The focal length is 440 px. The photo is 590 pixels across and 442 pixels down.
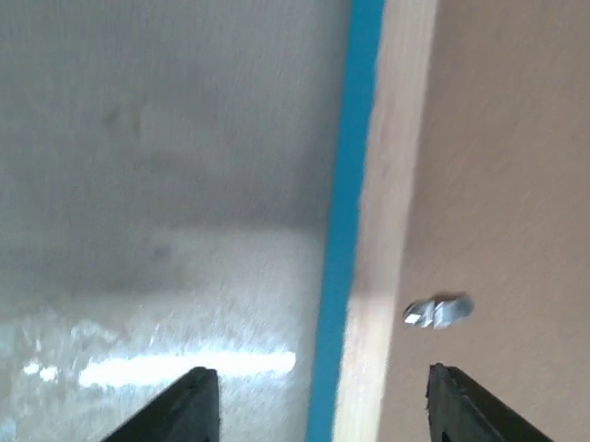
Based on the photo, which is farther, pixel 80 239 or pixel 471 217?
pixel 471 217

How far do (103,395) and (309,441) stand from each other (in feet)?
0.219

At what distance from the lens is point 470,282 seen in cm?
13.8

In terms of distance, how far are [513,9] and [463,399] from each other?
0.109m

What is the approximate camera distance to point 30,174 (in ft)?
0.348

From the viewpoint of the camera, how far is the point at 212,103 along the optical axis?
11.4 cm

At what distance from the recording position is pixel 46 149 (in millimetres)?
106

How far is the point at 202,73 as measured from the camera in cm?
11.2

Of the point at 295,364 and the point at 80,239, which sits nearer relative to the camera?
the point at 80,239

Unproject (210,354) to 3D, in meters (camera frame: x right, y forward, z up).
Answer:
(-0.025, 0.128, -0.040)

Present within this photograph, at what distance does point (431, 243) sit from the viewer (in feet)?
0.428

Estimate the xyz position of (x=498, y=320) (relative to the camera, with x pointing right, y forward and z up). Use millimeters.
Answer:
(71, 145, -35)

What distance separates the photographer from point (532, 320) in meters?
0.150

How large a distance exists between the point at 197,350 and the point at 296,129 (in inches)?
2.74

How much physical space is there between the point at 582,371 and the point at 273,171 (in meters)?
0.149

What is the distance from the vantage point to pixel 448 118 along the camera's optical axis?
0.404ft

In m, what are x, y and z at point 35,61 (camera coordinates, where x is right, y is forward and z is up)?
(-0.058, 0.102, 0.036)

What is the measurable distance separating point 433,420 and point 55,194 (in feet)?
0.339

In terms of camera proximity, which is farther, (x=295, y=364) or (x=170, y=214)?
(x=295, y=364)

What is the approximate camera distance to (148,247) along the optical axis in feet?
0.384

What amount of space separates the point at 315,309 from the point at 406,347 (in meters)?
0.032
